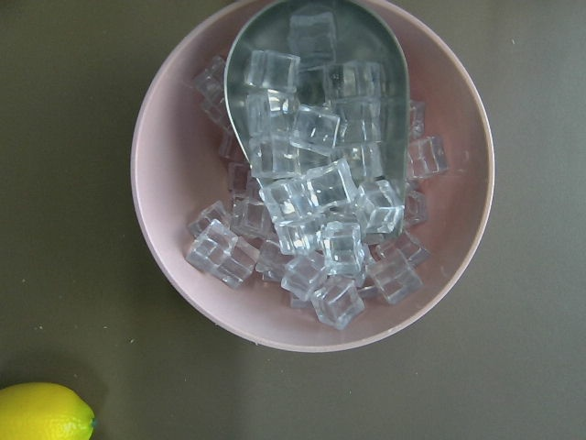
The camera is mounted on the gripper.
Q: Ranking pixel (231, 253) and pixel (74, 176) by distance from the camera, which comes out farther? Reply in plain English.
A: It's pixel (74, 176).
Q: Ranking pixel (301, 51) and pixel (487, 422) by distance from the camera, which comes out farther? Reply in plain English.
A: It's pixel (487, 422).
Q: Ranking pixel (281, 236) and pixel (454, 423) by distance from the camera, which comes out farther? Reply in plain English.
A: It's pixel (454, 423).
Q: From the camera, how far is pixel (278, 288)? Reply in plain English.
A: That's 29.7 cm.
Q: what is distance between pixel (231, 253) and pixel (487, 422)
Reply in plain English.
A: Roughly 25.1 cm in a straight line.
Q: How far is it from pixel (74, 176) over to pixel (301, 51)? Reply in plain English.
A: It comes to 20.7 cm.
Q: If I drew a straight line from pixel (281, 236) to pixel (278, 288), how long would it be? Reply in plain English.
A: Around 6.0 cm.
